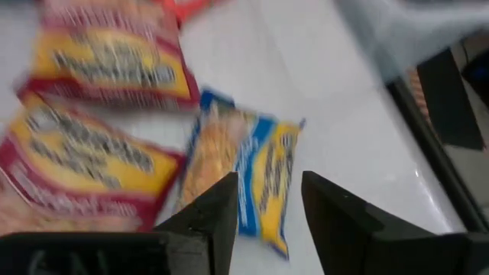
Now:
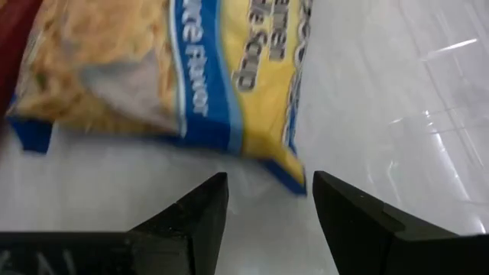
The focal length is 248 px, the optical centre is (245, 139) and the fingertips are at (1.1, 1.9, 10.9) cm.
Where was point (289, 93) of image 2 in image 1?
[280, 211]
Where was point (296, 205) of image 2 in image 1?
[283, 266]
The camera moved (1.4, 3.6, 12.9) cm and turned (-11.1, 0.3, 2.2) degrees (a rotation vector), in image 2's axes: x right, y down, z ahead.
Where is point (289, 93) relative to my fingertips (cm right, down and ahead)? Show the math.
Match in image 1: (280, 211)
Lens distortion: small
With the camera's turn undone = (280, 211) rotated by (11.1, -0.3, -2.2) degrees = (279, 160)
Parallax in y = 160 - 93 = 67 px
Pixels from centre = 160 - 139 = 21 px
Depth = (focal length × move down - pixels from centre × move ahead) / parallax = (248 × 3.6 - 21 × 12.9) / 67 = (892.8 - 270.9) / 67 = 621.9 / 67 = 9.3 cm
Right of the camera = (x - centre x) × depth / focal length = (289 - 245) × 9.3 / 248 = 1.7 cm
Down from the camera = (y - centre y) × depth / focal length = (93 - 139) × 9.3 / 248 = -1.7 cm
Offset = (right, down, depth) - fingertips = (1.7, -1.7, 9.3) - (1.1, 1.9, 10.9) = (0.6, -3.6, -1.6) cm
Is that point where the fingertips would close? no
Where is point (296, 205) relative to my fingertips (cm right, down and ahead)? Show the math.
Match in image 1: (283, 266)
Lens distortion: small
With the camera's turn undone = (283, 266) rotated by (11.1, -0.3, -2.2) degrees = (283, 209)
Parallax in x = 283 - 296 = -13 px
Pixels from centre = 283 - 245 = 38 px
Depth = (focal length × move right - pixels from centre × move ahead) / parallax = (248 × 1.4 - 38 × 12.9) / (-13) = (347.2 - 490.2) / (-13) = -143 / (-13) = 11.0 cm
Right of the camera = (x - centre x) × depth / focal length = (296 - 245) × 11.0 / 248 = 2.3 cm
Down from the camera = (y - centre y) × depth / focal length = (205 - 139) × 11.0 / 248 = 2.9 cm
Offset = (right, down, depth) - fingertips = (2.3, 2.9, 11.0) - (1.1, 1.9, 10.9) = (1.2, 1.0, 0.1) cm
Is that point where the fingertips would close? maybe
